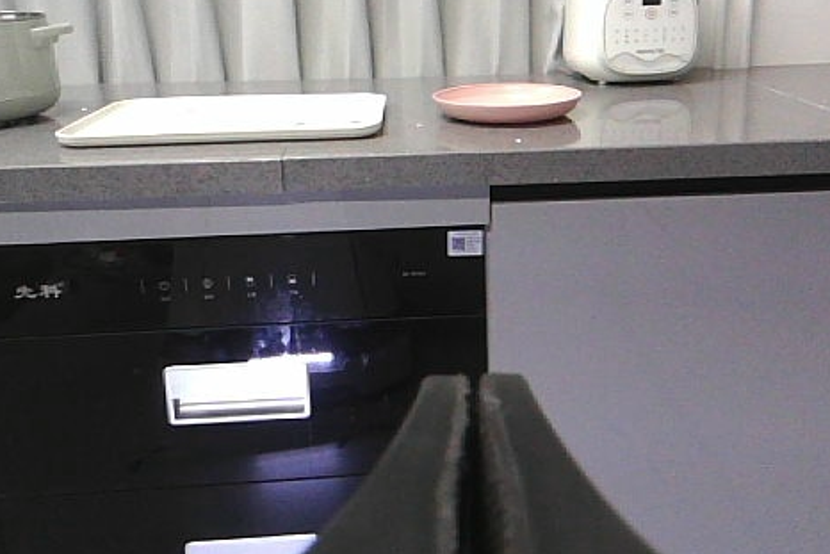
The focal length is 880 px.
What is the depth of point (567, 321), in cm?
104.7
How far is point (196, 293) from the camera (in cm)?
100.2
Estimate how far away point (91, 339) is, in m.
1.007
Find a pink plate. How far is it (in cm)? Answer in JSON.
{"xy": [478, 104], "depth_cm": 112.5}
